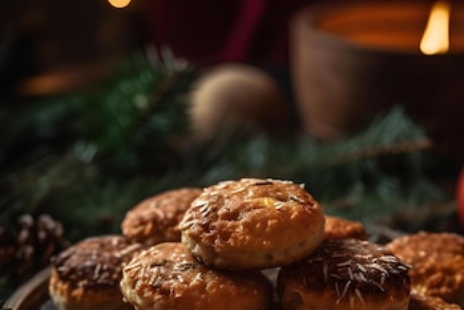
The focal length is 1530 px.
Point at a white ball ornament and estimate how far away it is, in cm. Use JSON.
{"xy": [237, 103], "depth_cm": 106.4}
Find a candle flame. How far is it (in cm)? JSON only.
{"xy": [436, 29], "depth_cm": 99.9}
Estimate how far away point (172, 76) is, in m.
0.961
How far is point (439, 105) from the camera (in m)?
0.979
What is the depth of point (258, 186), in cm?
68.7
